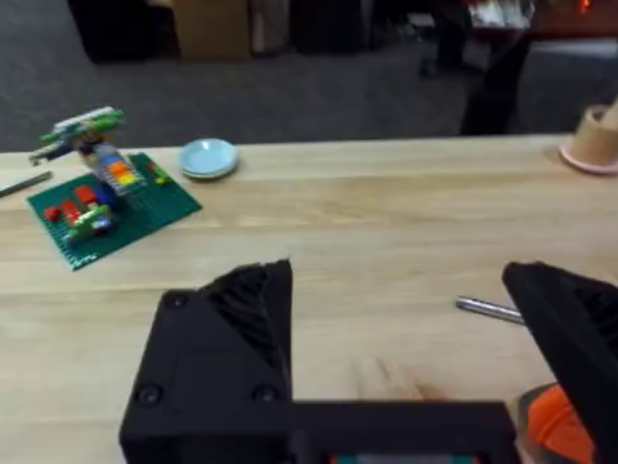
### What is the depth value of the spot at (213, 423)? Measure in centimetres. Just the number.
9.6

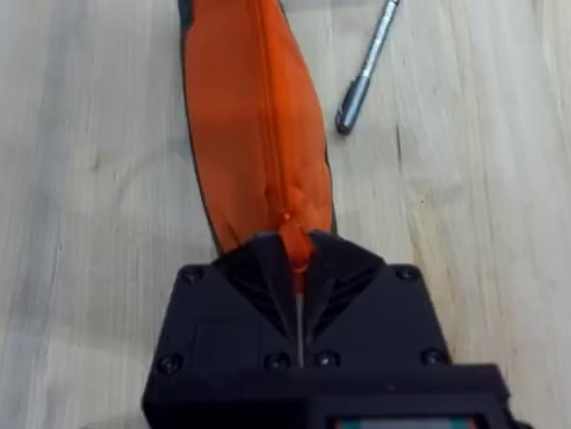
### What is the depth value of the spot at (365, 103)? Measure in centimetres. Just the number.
32.5

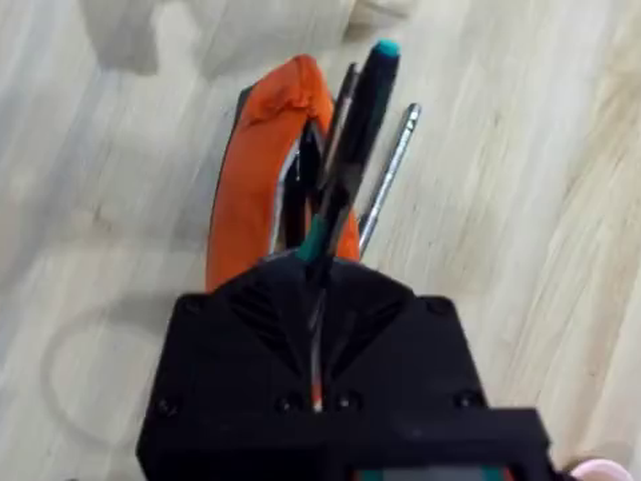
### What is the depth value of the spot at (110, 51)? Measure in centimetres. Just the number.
34.9

